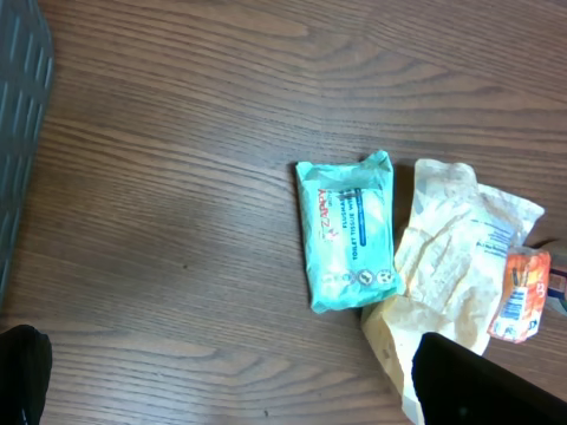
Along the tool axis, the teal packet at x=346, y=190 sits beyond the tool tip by 21.2 cm.
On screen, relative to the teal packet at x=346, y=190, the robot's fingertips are lower.
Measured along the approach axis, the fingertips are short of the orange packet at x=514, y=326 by 16.8 cm.
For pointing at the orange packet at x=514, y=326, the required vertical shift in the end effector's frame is down.
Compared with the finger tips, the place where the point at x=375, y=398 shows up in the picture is lower.
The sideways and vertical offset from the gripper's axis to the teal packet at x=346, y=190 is 9.4 cm to the right and 4.5 cm down.
